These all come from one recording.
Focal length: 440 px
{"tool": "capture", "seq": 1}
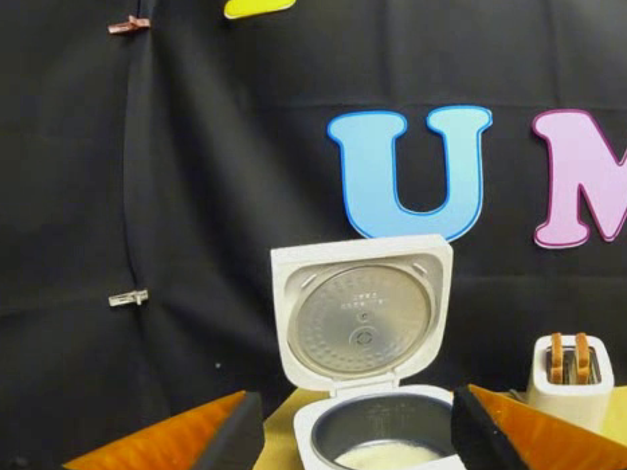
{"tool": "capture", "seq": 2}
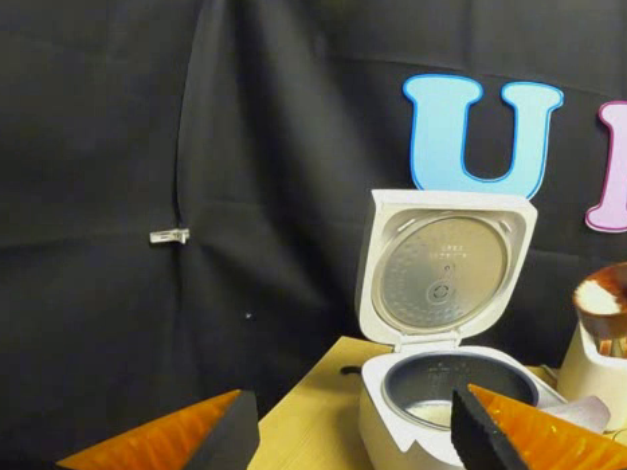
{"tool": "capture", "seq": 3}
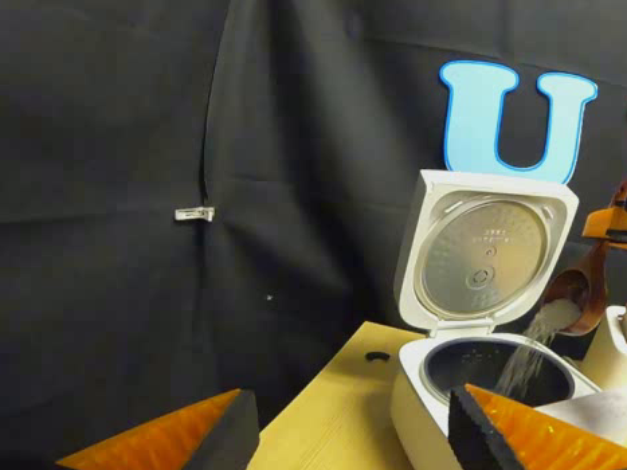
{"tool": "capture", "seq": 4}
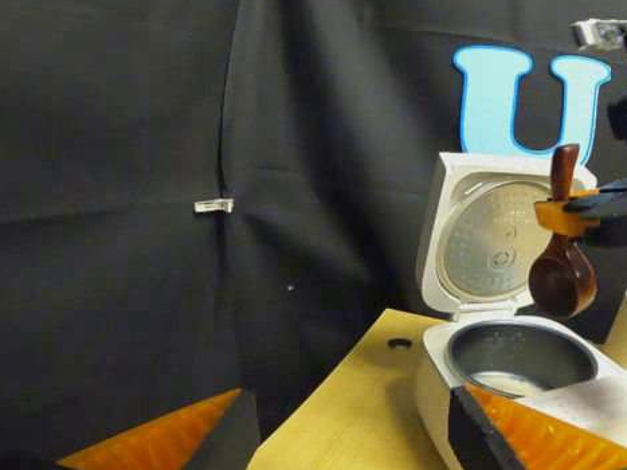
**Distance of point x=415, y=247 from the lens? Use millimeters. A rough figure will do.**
912

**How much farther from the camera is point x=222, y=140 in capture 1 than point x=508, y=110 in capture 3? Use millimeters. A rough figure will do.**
142

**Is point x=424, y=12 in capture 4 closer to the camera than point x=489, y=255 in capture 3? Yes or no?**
No.

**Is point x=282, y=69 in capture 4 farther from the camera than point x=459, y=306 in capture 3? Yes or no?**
Yes.

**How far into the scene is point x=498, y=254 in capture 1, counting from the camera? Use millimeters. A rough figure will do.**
795

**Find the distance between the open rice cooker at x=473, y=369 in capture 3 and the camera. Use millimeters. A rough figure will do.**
577

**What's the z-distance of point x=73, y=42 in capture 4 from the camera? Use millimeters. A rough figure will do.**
548

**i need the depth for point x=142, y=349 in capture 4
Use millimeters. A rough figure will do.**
828

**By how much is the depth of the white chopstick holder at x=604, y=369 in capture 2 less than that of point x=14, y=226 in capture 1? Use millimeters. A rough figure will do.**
180

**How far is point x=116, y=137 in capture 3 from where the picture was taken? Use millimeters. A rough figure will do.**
706

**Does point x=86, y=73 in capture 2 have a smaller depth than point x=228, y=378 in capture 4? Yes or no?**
Yes.

